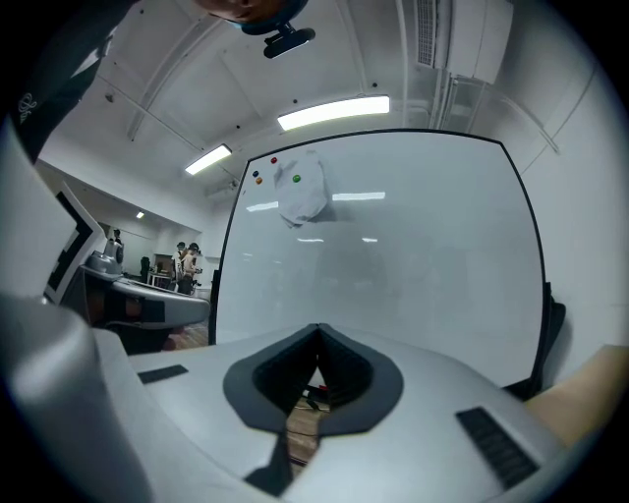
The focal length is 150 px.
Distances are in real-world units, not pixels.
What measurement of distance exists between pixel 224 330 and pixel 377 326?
22.10 inches

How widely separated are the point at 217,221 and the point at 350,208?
4.341 meters

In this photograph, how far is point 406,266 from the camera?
34.9cm

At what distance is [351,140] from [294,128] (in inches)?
57.65

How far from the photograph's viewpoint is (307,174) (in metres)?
0.506

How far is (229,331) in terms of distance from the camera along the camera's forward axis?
48.6 cm

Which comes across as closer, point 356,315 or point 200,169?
point 356,315

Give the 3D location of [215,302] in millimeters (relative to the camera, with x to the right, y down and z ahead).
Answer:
(-427, 210, 532)

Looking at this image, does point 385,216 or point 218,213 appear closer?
point 385,216

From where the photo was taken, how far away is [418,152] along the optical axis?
0.396 m

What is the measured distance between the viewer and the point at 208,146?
2157mm

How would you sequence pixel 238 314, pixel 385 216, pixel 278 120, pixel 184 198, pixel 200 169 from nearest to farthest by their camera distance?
pixel 385 216 < pixel 238 314 < pixel 278 120 < pixel 200 169 < pixel 184 198

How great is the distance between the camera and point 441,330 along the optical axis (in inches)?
11.09

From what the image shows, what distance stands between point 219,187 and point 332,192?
411.6 cm

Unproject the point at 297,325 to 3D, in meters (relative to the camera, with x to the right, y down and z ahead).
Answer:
(-0.061, 0.217, 0.407)

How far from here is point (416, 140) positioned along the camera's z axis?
0.406 metres

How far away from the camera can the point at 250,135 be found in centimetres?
198.9

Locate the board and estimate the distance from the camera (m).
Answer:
[393, 256], 0.365 m
